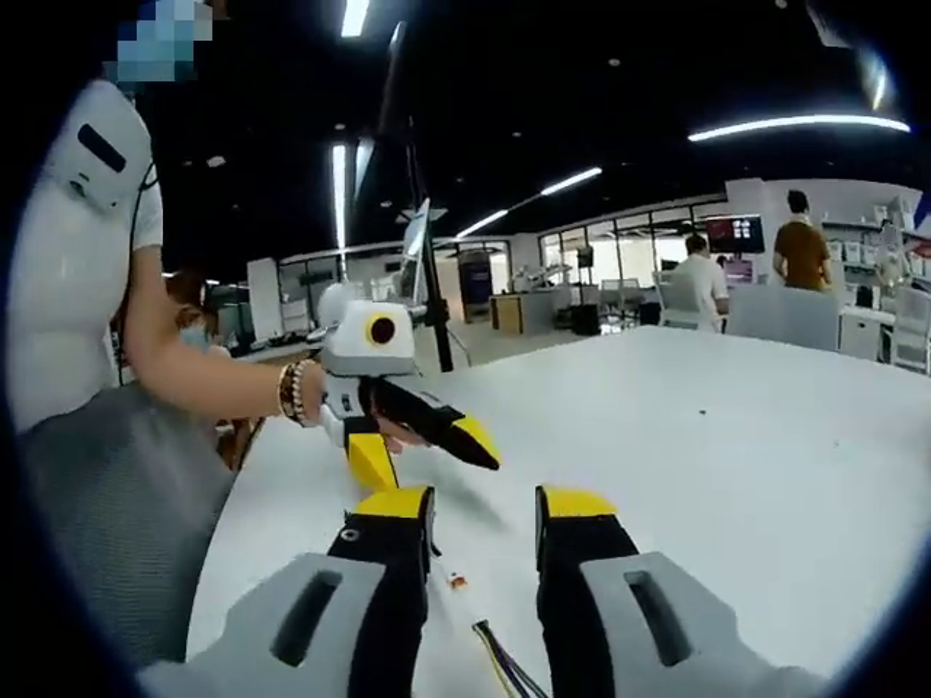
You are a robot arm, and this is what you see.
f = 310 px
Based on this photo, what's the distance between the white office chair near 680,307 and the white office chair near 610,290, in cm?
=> 338.4
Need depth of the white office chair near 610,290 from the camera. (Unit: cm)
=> 504.2
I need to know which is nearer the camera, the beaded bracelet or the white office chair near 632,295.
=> beaded bracelet
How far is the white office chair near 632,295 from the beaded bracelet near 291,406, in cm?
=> 532.8
